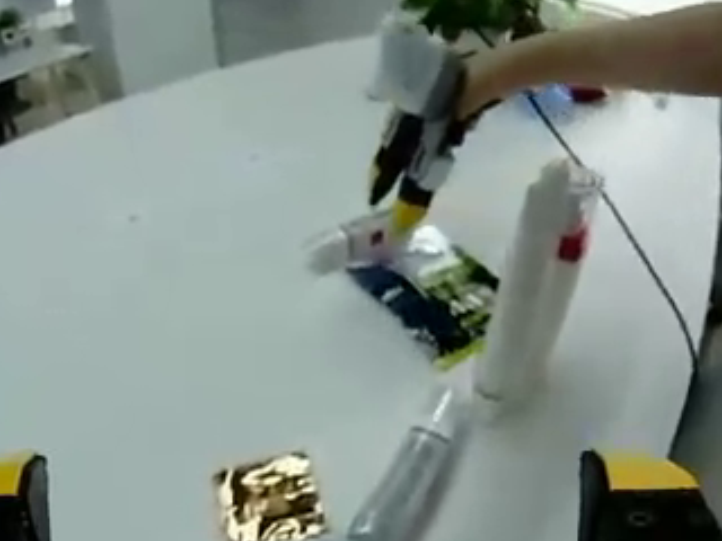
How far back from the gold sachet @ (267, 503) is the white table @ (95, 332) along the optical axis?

about 11.2 centimeters

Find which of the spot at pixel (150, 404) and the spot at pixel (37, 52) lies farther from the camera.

the spot at pixel (37, 52)

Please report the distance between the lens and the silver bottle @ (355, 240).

about 46.2 centimeters

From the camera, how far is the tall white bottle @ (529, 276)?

about 24.2 centimeters

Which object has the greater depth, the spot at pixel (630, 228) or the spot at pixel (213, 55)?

the spot at pixel (213, 55)

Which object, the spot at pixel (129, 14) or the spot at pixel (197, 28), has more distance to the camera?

the spot at pixel (197, 28)

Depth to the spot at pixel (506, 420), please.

about 32.2 centimeters

